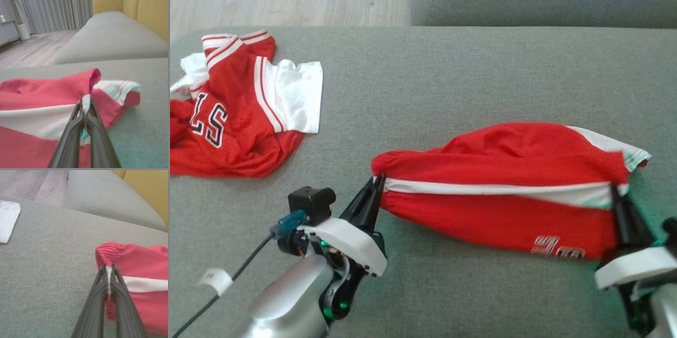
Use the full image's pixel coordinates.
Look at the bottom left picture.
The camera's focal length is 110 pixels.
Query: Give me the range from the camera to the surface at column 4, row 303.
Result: 12.9 centimetres.
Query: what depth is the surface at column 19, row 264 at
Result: 16.3 centimetres.
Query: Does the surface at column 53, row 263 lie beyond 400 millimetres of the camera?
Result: No.
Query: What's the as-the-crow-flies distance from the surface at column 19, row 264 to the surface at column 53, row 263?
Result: 4.1 centimetres.
